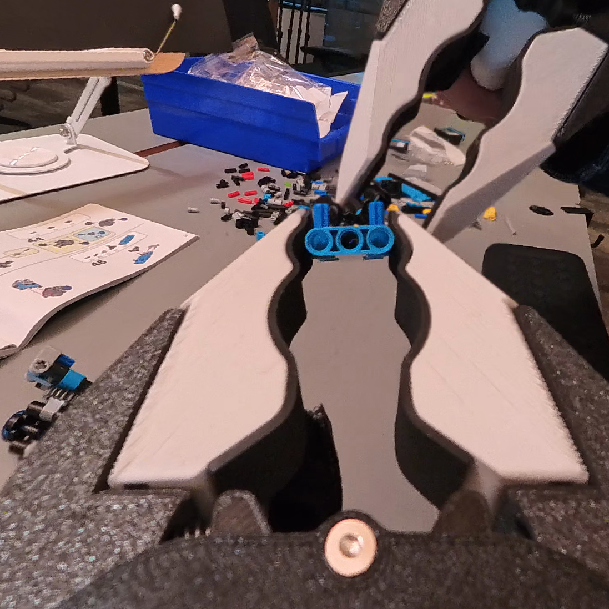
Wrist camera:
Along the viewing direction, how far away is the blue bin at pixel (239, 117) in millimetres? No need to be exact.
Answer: 608 mm.
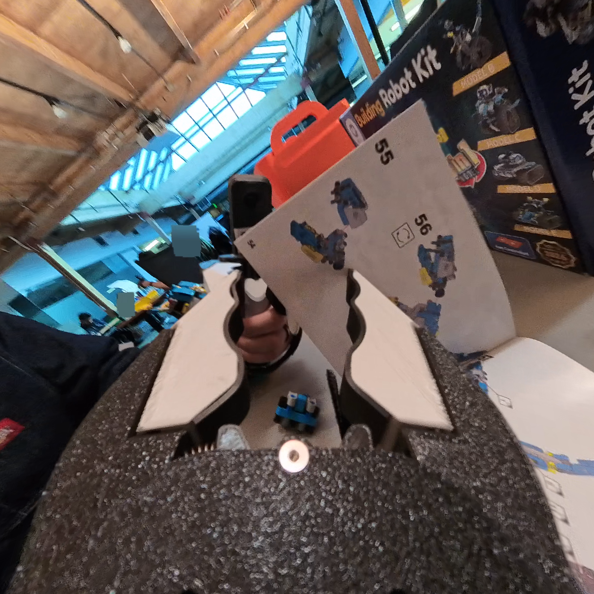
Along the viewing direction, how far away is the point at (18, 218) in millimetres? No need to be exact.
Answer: 4439 mm.
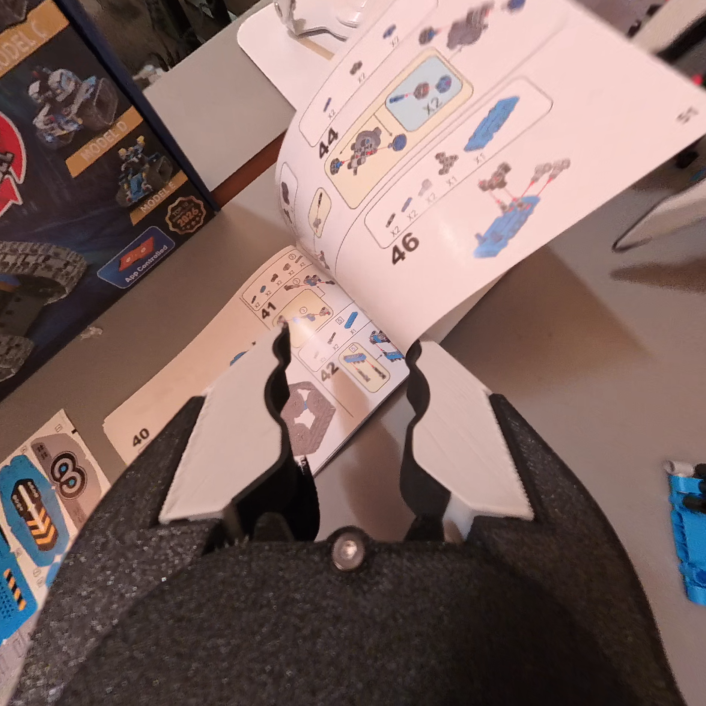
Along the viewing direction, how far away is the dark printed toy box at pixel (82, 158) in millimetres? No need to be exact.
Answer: 159 mm.
